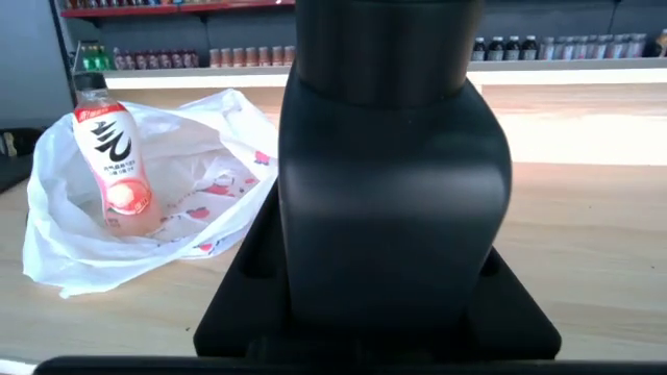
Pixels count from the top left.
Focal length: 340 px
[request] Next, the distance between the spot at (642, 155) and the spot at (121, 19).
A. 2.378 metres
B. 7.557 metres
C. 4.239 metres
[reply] A
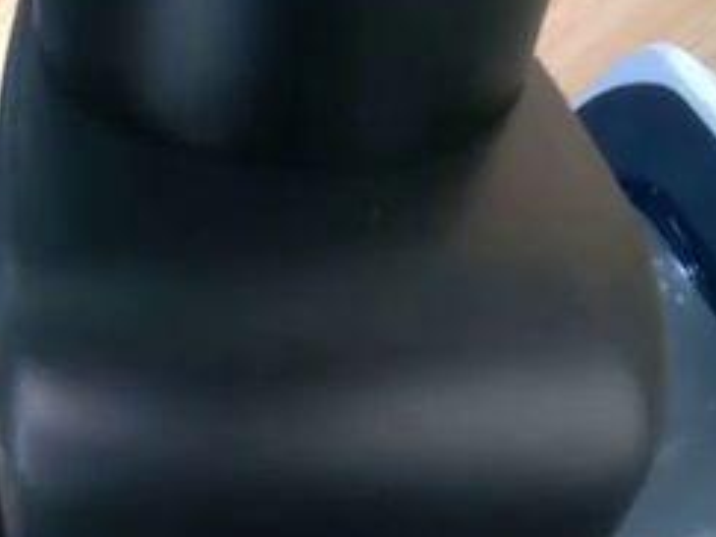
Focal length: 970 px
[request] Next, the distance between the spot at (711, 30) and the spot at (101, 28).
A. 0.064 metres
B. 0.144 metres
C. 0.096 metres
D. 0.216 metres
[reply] D
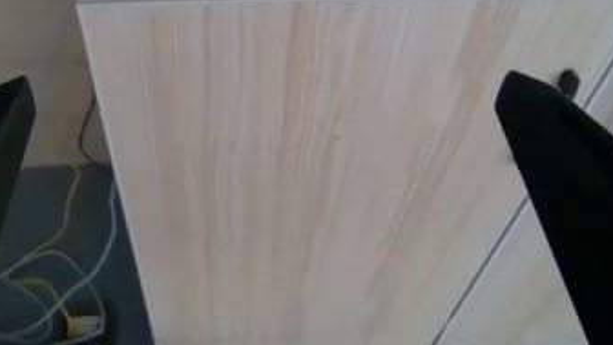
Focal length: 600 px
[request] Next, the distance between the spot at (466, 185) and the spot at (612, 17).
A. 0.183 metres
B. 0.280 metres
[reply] B
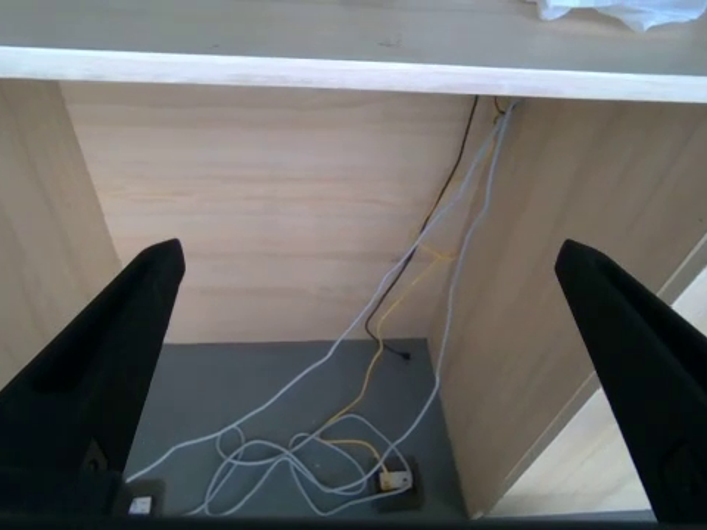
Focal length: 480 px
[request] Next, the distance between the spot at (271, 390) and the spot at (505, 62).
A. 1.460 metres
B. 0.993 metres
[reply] B
